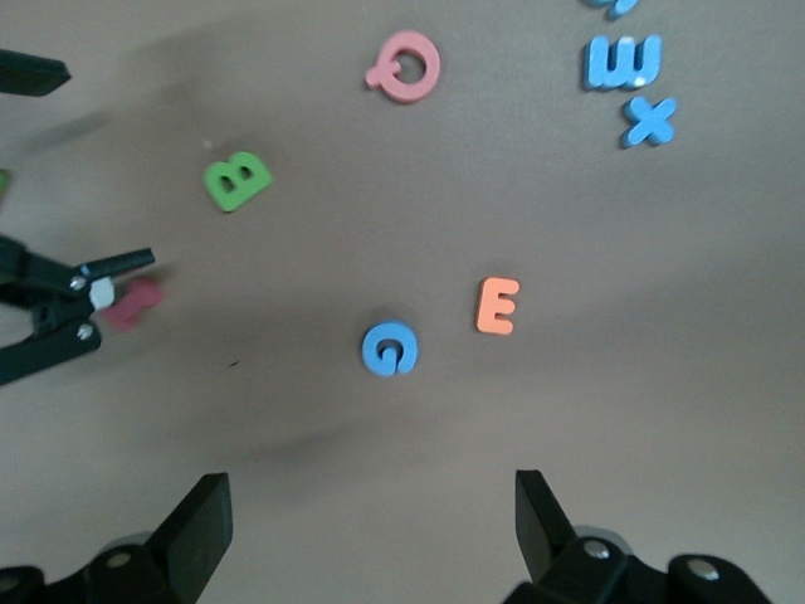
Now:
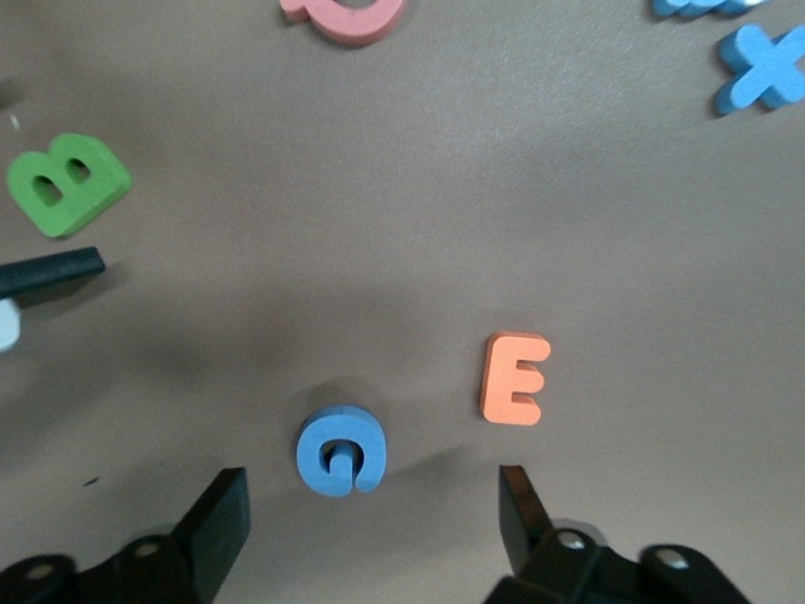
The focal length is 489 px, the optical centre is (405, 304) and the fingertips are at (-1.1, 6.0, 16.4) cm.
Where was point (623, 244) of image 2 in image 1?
[565, 225]
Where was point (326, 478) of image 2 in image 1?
[380, 363]
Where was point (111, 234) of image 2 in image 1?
[259, 210]
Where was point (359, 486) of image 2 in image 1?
[400, 369]
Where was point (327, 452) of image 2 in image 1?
[381, 348]
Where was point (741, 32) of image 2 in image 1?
[633, 100]
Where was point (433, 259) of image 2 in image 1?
[449, 231]
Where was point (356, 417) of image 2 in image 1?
[399, 325]
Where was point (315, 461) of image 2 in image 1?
[373, 353]
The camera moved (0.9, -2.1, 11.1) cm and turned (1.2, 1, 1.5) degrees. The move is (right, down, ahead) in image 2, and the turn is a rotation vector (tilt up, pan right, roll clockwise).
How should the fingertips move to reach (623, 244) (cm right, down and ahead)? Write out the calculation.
Same point in image 1: (565, 225)
Lens distortion: small
Corrected for the turn = (565, 225) rotated by (-1.2, -1, -1.5) degrees = (553, 232)
Parallax in x = 553 - 623 = -70 px
Pixels from centre = 553 - 405 = 148 px
Depth = (focal length * move right - pixels from centre * move ahead) / parallax = (489 * 0.9 - 148 * 11.1) / (-70) = (440.1 - 1642.8) / (-70) = -1202.7 / (-70) = 17.2 cm
Right of the camera = (x - centre x) * depth / focal length = (623 - 405) * 17.2 / 489 = 7.7 cm
Down from the camera = (y - centre y) * depth / focal length = (244 - 304) * 17.2 / 489 = -2.1 cm
From the fingertips = (right, down, depth) - fingertips = (7.7, -2.1, 17.2) - (-1.1, 6.0, 16.4) = (8.8, -8.1, 0.8) cm
Is that point where the fingertips would close? no
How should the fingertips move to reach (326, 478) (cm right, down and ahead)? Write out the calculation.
Same point in image 1: (380, 363)
Lens distortion: small
Corrected for the turn = (380, 363) rotated by (-1.2, -1, -1.5) degrees = (373, 374)
Parallax in y = 374 - 478 = -104 px
Pixels from centre = 374 - 304 = 70 px
Depth = (focal length * move down - pixels from centre * move ahead) / parallax = (489 * (-2.1) - 70 * 11.1) / (-104) = (-1026.9 - 777) / (-104) = -1803.9 / (-104) = 17.3 cm
Right of the camera = (x - centre x) * depth / focal length = (326 - 405) * 17.3 / 489 = -2.8 cm
Down from the camera = (y - centre y) * depth / focal length = (478 - 304) * 17.3 / 489 = 6.2 cm
From the fingertips = (right, down, depth) - fingertips = (-2.8, 6.2, 17.3) - (-1.1, 6.0, 16.4) = (-1.7, 0.2, 0.9) cm
Is that point where the fingertips would close? maybe
